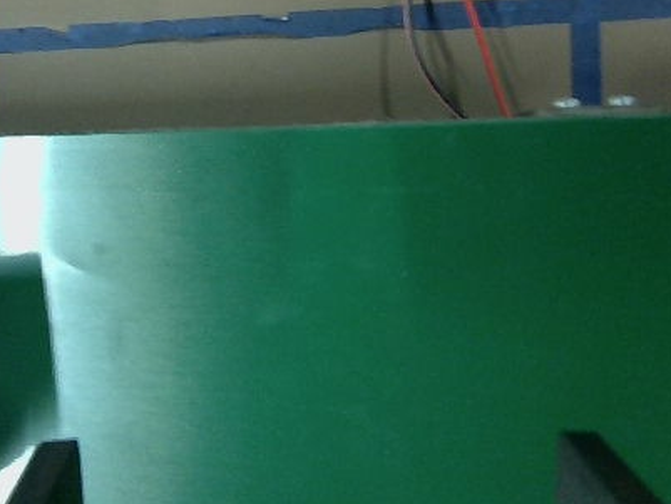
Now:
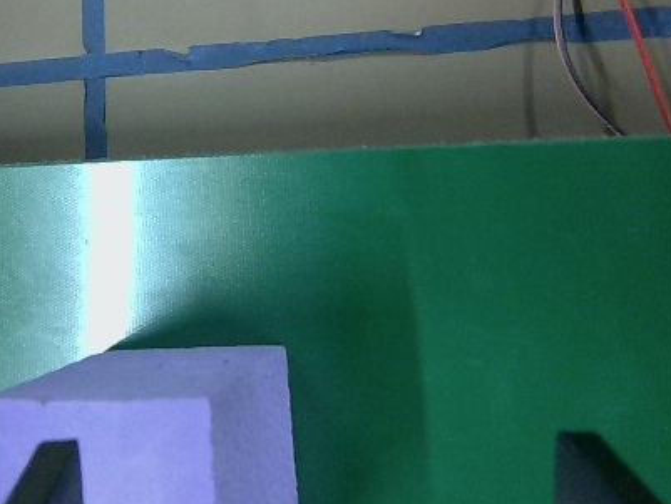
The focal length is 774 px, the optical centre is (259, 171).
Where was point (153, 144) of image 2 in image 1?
[34, 120]
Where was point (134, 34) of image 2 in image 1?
[15, 12]
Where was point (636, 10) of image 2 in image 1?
[477, 2]
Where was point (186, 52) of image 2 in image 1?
[66, 31]
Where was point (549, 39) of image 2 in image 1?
[401, 27]
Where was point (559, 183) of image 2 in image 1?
[390, 162]
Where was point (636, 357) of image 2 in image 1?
[453, 316]
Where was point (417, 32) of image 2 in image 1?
[284, 17]
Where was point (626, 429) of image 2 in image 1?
[444, 379]
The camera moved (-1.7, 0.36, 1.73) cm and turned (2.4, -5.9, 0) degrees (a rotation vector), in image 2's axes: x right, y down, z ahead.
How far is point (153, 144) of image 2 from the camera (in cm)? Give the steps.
Same point in image 1: (34, 120)
Lens distortion: small
Without the rotation = (34, 120) rotated by (-2.4, 5.9, 0) degrees = (119, 153)
Parallax in x = 119 − 153 = -34 px
Pixels from centre = 119 − 259 = -140 px
Depth = (focal length × move right − pixels from centre × move ahead) / parallax = (774 × (-1.7) − (-140) × 1.73) / (-34) = (-1315.8 − (-242.2)) / (-34) = -1073.6 / (-34) = 31.6 cm
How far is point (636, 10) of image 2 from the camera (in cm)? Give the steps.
Same point in image 1: (477, 2)
Lens distortion: small
Without the rotation = (477, 2) rotated by (-2.4, 5.9, 0) degrees = (564, 30)
Parallax in x = 564 − 636 = -72 px
Pixels from centre = 564 − 259 = 305 px
Depth = (focal length × move right − pixels from centre × move ahead) / parallax = (774 × (-1.7) − 305 × 1.73) / (-72) = (-1315.8 − 527.65) / (-72) = -1843.45 / (-72) = 25.6 cm
